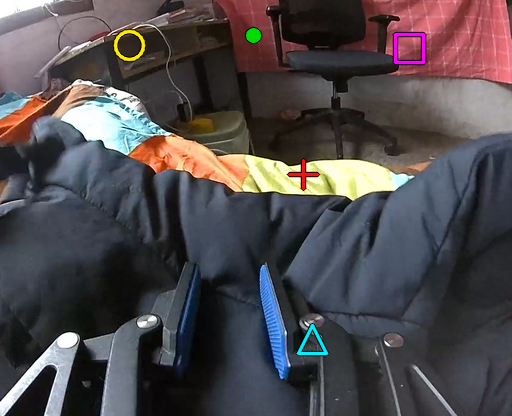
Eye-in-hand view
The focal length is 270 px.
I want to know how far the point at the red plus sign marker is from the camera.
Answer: 342 mm
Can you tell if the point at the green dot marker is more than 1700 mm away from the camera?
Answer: no
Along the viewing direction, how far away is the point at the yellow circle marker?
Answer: 667 mm
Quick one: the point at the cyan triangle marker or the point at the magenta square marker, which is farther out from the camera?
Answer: the point at the magenta square marker
